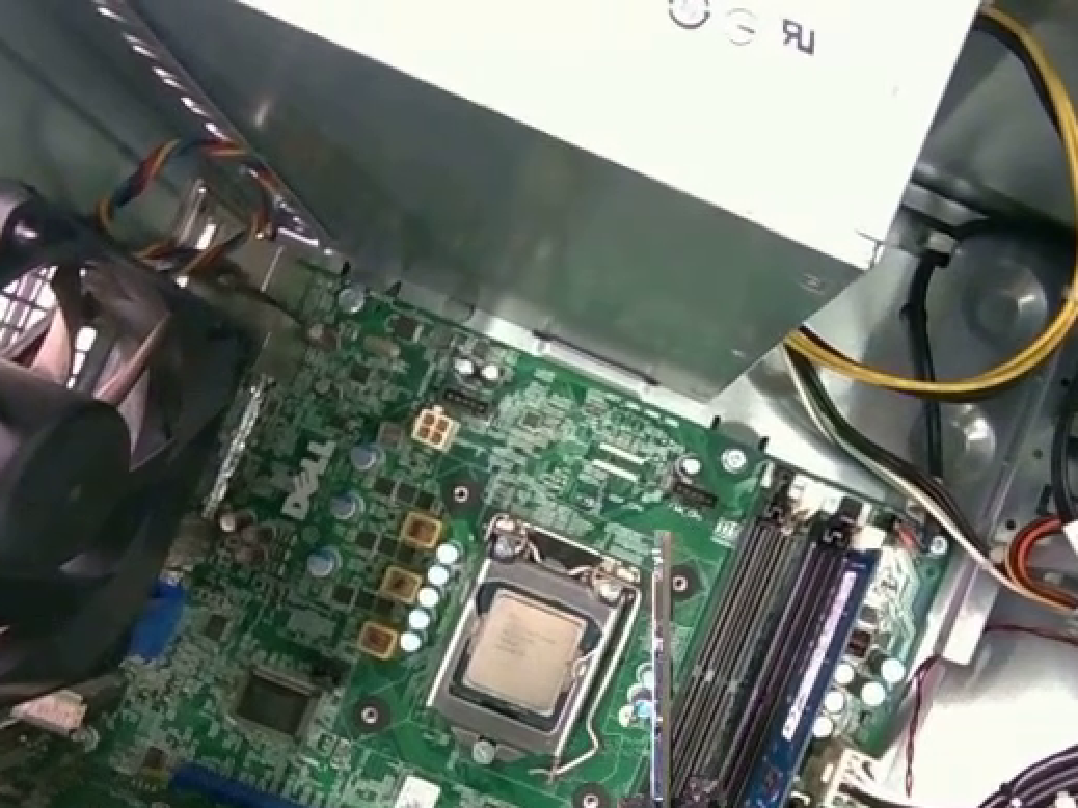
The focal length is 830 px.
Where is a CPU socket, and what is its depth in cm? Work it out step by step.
Location: (549, 607)
Edge pixels: (497, 754), (572, 545)
Size in the image = √((572 - 497)² + (754 - 545)²) = 222 px
Physical size ≈ 7.0 cm
Distance = focal length · physical size / size in the image = 830 · 7.0 / 222 = 26.2 cm
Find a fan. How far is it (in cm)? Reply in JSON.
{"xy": [79, 451], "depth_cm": 15.8}
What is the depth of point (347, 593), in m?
0.259
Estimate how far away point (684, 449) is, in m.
0.266
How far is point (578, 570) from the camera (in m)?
0.260
